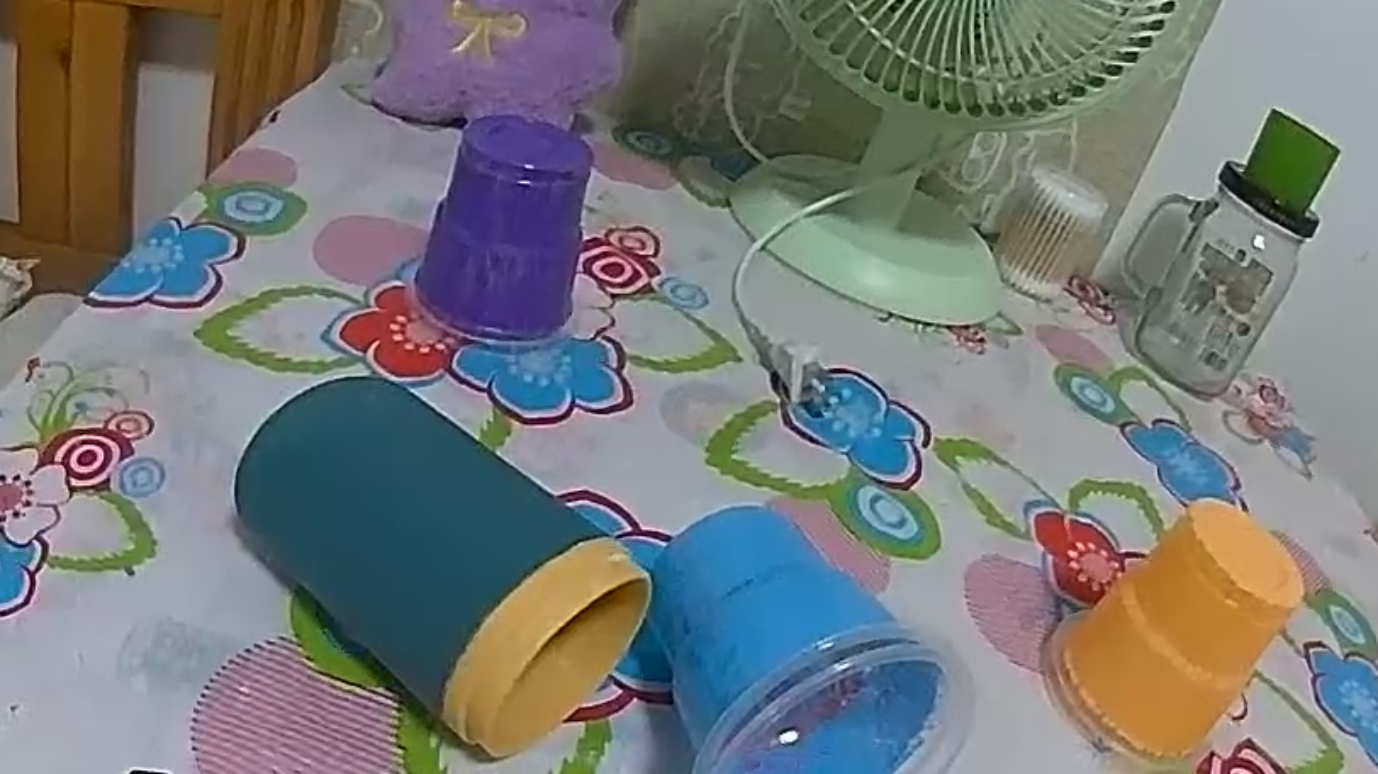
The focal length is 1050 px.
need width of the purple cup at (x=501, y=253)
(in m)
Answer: Approximately 0.06 m.
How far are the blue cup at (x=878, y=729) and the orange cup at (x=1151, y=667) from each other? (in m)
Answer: Approximately 0.11 m.
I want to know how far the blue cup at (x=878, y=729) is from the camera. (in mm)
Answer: Approximately 280 mm.
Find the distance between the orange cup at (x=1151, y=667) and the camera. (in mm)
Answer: Approximately 313 mm.
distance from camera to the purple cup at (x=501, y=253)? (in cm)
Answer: Approximately 39 cm.
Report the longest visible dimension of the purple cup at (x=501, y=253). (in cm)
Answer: Approximately 9 cm.
